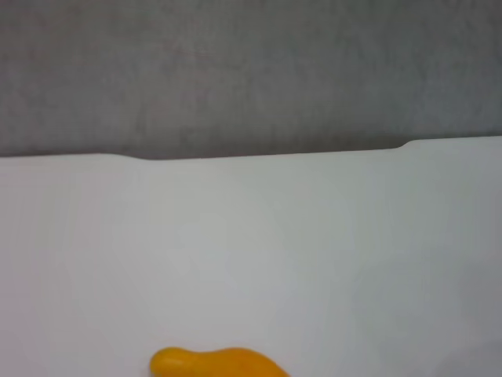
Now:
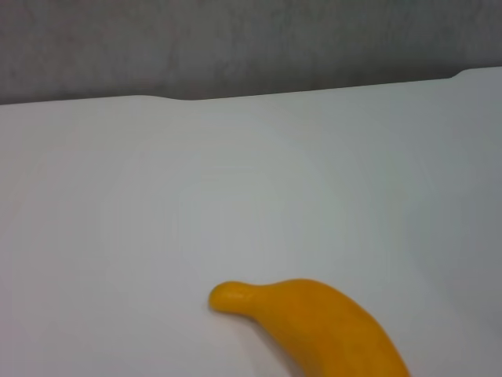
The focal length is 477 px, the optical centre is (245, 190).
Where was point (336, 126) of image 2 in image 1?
[291, 189]
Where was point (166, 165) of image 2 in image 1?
[127, 223]
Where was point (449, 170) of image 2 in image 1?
[392, 234]
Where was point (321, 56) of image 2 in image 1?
[279, 125]
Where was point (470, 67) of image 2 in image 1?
[415, 139]
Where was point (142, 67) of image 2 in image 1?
[110, 129]
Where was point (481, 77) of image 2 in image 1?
[425, 148]
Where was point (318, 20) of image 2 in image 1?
[276, 93]
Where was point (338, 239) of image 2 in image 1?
[287, 300]
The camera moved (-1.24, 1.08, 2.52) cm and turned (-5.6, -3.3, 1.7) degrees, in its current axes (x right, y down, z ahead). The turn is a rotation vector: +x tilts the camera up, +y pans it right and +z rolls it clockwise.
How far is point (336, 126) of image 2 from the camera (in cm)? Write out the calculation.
Same point in image 1: (291, 189)
Lens distortion: small
Without the rotation = (291, 189) rotated by (5.6, 3.3, -1.7) degrees = (318, 140)
Disparity in x = 318 − 336 = -18 px
Pixels from centre = 318 − 245 = 73 px
Depth = (focal length × move right − pixels from centre × move ahead) ÷ disparity = (477 × (-1.24) − 73 × 2.52) ÷ (-18) = (-591.48 − 183.96) ÷ (-18) = -775.44 ÷ (-18) = 43.1 cm
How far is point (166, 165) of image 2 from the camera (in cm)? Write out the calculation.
Same point in image 1: (127, 223)
Lens distortion: small
Without the rotation = (127, 223) rotated by (5.6, 3.3, -1.7) degrees = (156, 179)
Disparity in y = 179 − 165 = 14 px
Pixels from centre = 179 − 190 = -11 px
Depth = (focal length × move down − pixels from centre × move ahead) ÷ disparity = (477 × 1.08 − (-11) × 2.52) ÷ 14 = (515.16 − (-27.72)) ÷ 14 = 542.88 ÷ 14 = 38.8 cm
